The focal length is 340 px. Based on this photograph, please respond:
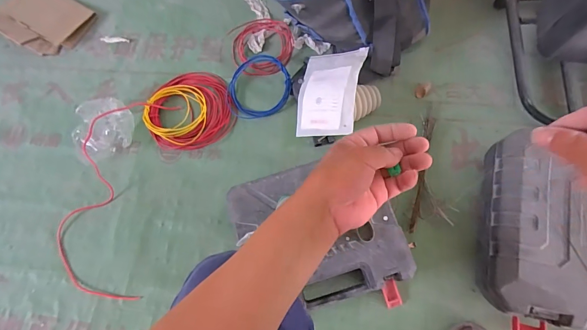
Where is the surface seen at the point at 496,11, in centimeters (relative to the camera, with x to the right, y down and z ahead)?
(47.0, -35.6, 77.9)

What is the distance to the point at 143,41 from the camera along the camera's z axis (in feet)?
2.728

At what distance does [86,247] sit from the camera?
0.700 metres

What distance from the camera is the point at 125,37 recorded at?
836 millimetres

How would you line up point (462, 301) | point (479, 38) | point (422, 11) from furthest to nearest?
point (479, 38), point (422, 11), point (462, 301)

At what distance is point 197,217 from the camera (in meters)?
0.713

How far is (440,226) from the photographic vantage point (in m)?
0.671

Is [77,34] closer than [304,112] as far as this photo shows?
No

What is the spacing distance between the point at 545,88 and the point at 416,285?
505 mm

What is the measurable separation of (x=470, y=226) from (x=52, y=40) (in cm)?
103.3

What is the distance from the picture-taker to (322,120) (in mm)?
700

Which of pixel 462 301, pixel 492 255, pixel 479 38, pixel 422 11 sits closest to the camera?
pixel 492 255

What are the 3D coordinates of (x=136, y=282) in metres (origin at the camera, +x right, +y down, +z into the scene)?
(-0.325, 0.243, 0.694)

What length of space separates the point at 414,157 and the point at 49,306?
76.7cm

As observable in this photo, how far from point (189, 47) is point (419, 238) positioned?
0.681 metres

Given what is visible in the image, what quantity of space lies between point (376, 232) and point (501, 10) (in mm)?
605

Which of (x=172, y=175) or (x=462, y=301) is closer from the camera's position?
(x=462, y=301)

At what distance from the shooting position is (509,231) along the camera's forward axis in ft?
1.828

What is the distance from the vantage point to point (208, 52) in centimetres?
81.4

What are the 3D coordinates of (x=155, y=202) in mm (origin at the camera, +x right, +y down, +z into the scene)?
(-298, 81, 728)

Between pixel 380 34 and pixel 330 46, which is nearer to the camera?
pixel 380 34

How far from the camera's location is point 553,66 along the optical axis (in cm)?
70.4

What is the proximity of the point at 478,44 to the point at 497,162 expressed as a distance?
0.313 metres
